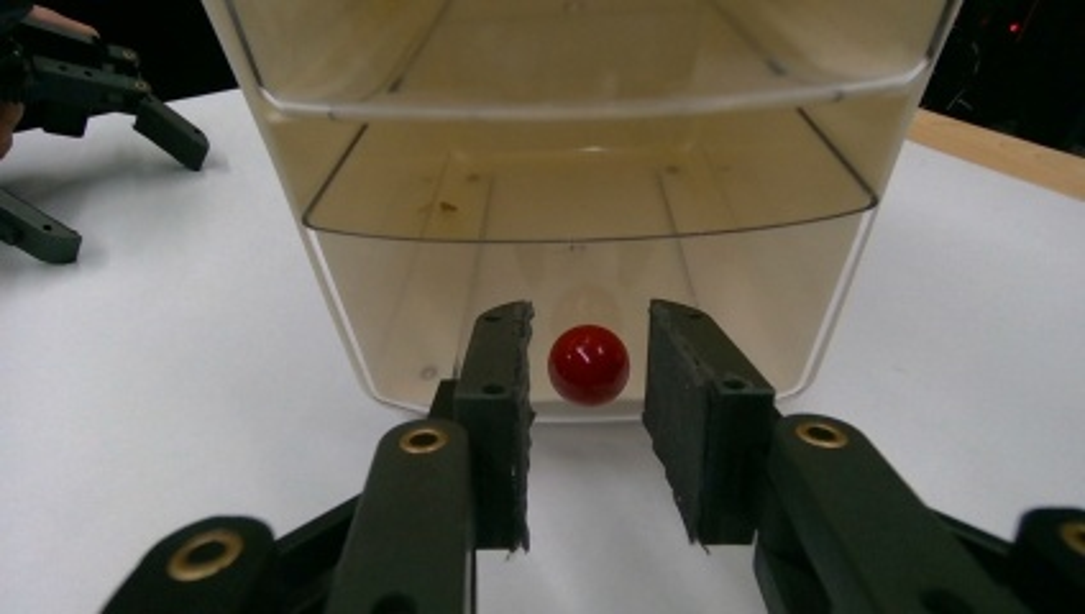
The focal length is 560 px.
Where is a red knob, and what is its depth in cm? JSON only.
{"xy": [589, 362], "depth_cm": 9.8}
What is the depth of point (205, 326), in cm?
21.8
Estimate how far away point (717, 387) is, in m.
0.072
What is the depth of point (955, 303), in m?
0.208
